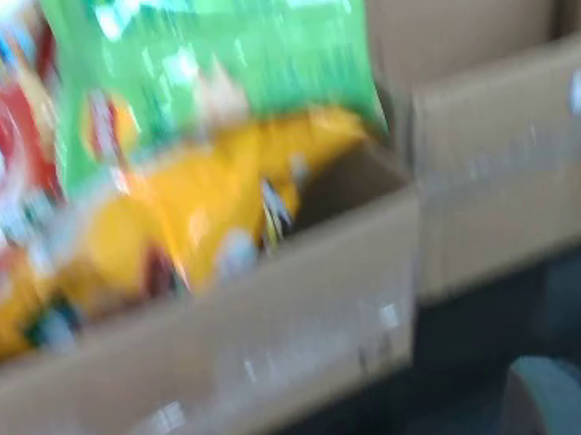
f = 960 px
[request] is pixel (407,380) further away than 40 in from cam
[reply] no
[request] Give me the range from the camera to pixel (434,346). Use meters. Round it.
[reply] 0.61
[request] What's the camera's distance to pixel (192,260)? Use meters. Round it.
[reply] 0.50
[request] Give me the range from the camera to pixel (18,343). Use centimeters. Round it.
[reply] 52
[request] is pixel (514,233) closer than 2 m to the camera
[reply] yes
